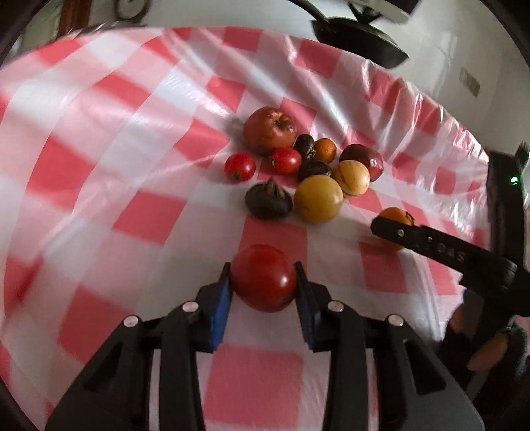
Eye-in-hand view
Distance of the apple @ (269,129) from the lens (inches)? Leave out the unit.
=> 8.6
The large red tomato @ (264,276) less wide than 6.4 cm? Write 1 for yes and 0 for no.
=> 1
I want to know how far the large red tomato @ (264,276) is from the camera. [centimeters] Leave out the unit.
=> 9.7
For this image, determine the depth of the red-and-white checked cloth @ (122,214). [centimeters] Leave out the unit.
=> 15.3
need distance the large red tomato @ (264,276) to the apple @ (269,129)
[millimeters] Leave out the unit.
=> 178
